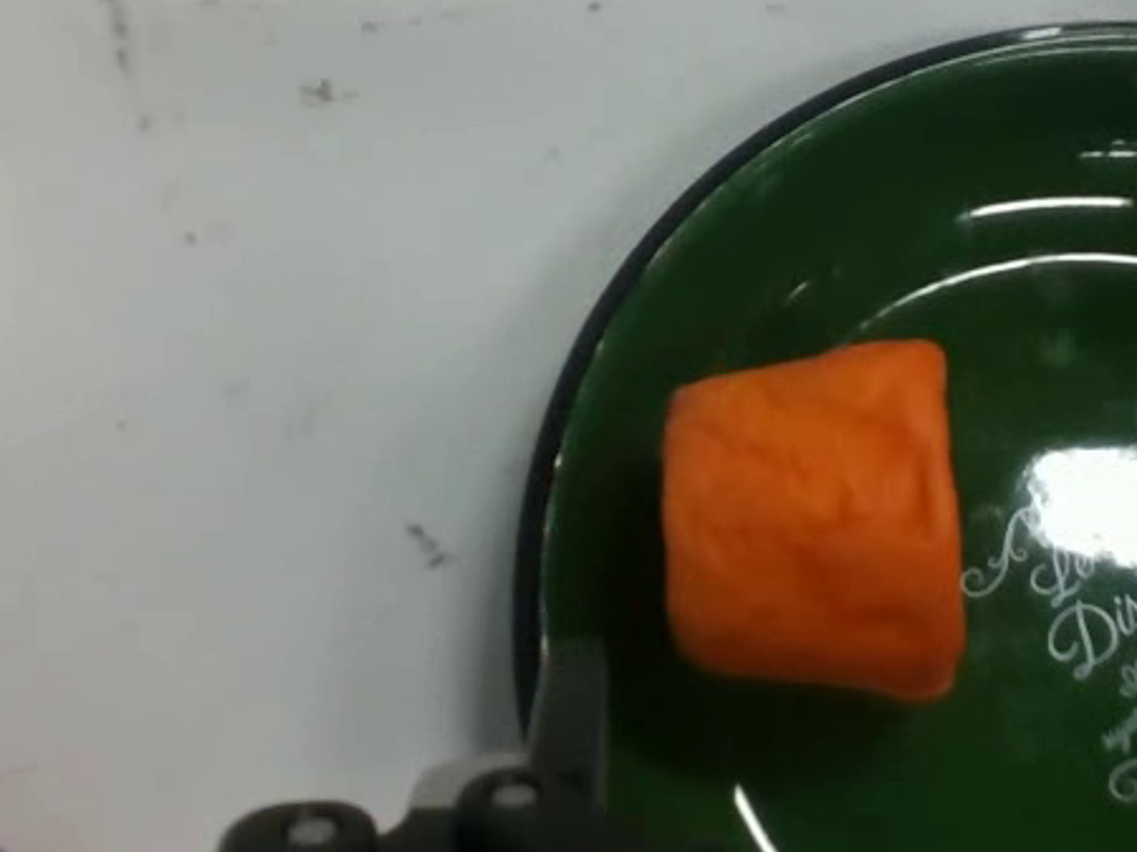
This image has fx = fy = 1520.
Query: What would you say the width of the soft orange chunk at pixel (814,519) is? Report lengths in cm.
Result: 4.7
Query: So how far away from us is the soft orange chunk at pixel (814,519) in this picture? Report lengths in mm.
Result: 239
